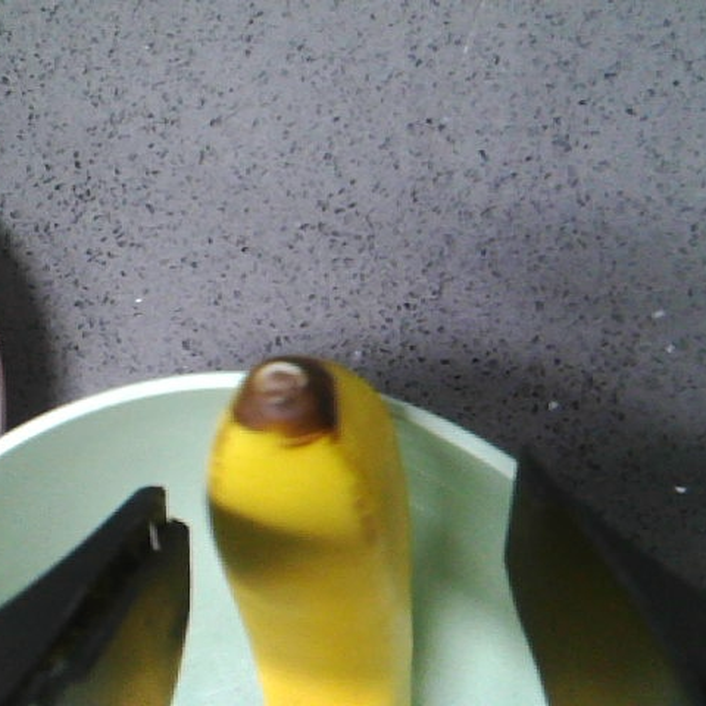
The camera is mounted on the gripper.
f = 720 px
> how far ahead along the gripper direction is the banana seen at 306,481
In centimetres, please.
about 0.6 centimetres
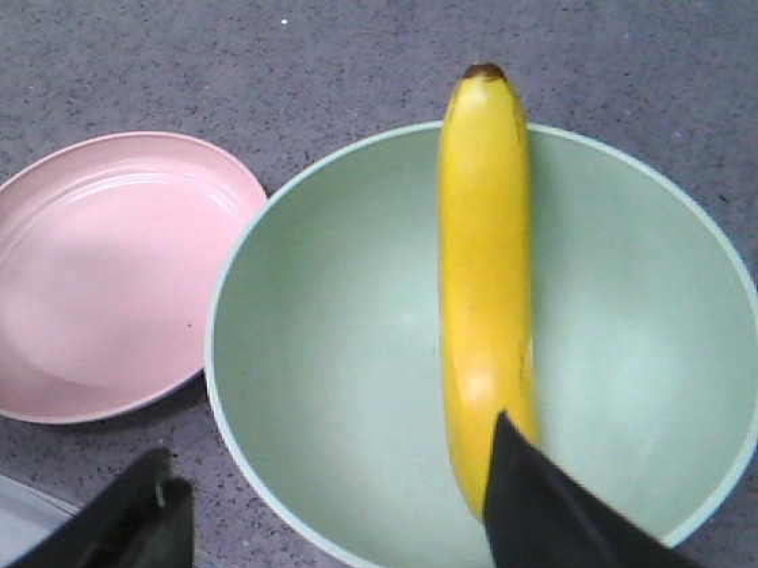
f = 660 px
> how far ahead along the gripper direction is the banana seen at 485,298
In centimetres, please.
about 16.6 centimetres
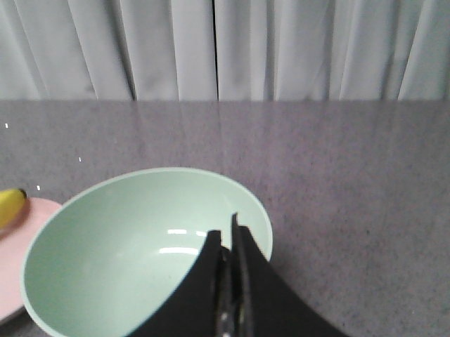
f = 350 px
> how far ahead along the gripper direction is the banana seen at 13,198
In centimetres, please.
about 28.5 centimetres
